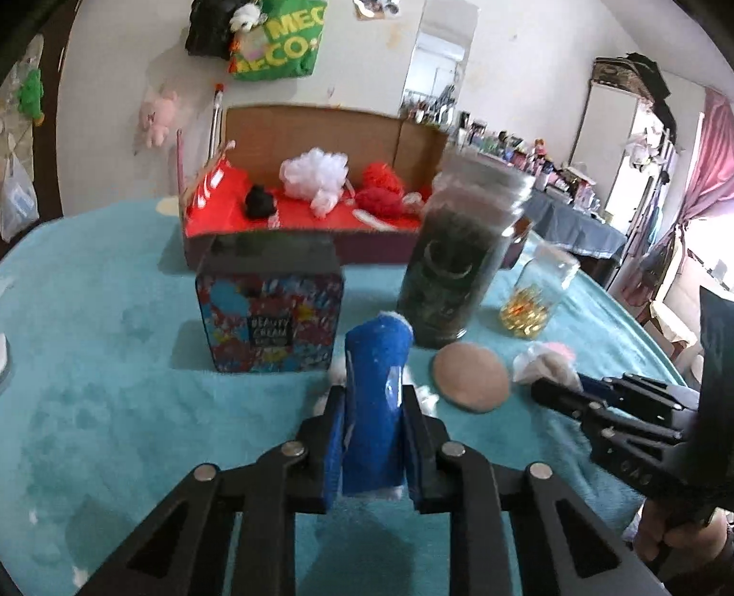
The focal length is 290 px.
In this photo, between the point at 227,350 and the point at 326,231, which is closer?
the point at 227,350

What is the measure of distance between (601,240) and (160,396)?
1.660 metres

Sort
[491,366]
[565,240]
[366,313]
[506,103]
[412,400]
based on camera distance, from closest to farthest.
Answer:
[412,400]
[491,366]
[366,313]
[565,240]
[506,103]

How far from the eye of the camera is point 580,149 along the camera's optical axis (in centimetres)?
142.4

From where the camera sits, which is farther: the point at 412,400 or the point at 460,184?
the point at 460,184

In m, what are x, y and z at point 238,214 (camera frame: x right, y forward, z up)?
(-0.144, 0.300, 0.096)

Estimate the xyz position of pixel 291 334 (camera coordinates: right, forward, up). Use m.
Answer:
(-0.038, 0.143, -0.018)

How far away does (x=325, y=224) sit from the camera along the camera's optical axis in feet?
1.078

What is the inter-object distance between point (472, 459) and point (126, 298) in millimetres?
254

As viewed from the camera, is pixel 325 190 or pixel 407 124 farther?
pixel 407 124

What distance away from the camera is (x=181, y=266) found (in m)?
0.225

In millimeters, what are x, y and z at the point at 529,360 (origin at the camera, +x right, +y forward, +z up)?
(114, 180, -42)

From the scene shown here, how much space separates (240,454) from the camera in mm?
112

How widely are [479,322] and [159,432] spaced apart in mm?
239

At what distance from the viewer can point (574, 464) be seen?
0.417ft

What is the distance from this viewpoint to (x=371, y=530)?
0.094 meters

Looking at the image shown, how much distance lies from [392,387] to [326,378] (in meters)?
0.064

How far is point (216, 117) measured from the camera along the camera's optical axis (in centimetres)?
91.3

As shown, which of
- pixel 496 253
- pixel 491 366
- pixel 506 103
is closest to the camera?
pixel 496 253

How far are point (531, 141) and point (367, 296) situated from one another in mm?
1838

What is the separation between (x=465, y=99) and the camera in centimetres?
120.1

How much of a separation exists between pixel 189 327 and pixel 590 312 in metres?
0.427

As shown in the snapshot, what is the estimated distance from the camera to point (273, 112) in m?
0.360
